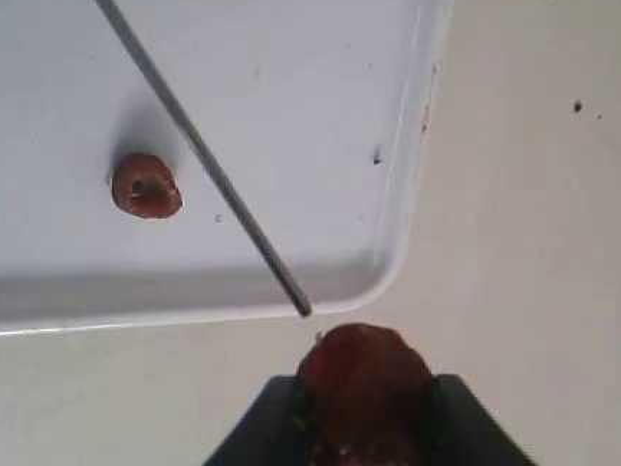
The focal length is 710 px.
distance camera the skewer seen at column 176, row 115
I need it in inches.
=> It's roughly 10.6 inches from the lens.
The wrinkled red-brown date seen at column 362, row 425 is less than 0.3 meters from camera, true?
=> yes
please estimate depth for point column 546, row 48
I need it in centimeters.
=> That's 32.4 centimeters.
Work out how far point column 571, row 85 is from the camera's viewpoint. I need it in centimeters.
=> That's 33.7 centimeters.
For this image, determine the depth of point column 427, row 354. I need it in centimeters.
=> Looks like 36.4 centimeters.
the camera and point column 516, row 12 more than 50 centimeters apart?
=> no
